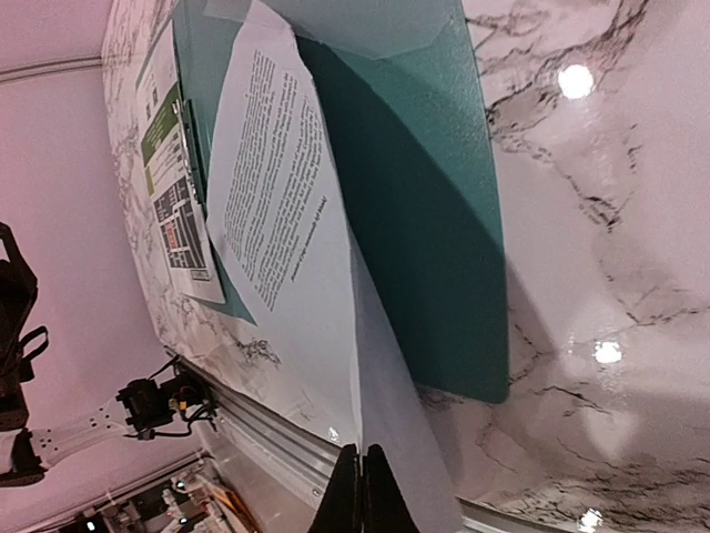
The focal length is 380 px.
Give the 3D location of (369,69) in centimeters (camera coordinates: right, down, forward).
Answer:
(0.6, -8.4, 14.9)

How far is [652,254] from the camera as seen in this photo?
90mm

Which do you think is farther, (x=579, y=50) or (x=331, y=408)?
(x=331, y=408)

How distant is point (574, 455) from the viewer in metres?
0.125

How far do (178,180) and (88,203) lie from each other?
559 mm

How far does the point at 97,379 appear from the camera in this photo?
692 mm

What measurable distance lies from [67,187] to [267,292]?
741mm

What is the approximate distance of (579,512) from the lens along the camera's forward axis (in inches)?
4.94

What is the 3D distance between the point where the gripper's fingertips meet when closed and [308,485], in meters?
0.343

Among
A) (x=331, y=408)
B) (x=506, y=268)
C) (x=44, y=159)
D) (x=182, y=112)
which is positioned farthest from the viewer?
(x=44, y=159)

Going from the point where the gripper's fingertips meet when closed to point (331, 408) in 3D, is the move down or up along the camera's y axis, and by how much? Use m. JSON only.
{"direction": "down", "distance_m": 0.047}

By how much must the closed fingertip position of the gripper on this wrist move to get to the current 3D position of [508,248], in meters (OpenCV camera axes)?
(0.053, -0.059, 0.035)

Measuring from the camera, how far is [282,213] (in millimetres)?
219

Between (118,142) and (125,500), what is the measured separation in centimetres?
82.8

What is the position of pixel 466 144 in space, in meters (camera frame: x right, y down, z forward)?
(0.040, -0.043, 0.128)

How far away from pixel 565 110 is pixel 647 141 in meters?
0.028

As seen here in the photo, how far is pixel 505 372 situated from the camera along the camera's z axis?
142 mm

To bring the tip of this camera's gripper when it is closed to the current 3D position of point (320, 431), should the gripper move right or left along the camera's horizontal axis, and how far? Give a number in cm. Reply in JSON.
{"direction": "left", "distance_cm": 3.0}

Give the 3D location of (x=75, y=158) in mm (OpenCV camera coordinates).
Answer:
(-644, -243, 680)

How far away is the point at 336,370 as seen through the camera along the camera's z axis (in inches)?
8.92

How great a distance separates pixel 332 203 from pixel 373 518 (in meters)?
0.145

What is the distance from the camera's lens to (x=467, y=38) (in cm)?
11.4

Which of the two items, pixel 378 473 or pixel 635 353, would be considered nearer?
pixel 378 473

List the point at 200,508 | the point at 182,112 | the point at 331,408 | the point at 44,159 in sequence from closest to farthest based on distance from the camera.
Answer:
1. the point at 331,408
2. the point at 182,112
3. the point at 44,159
4. the point at 200,508

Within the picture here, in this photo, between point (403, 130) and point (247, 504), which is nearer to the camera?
point (403, 130)

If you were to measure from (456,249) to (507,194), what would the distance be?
31 millimetres

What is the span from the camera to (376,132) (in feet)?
0.516
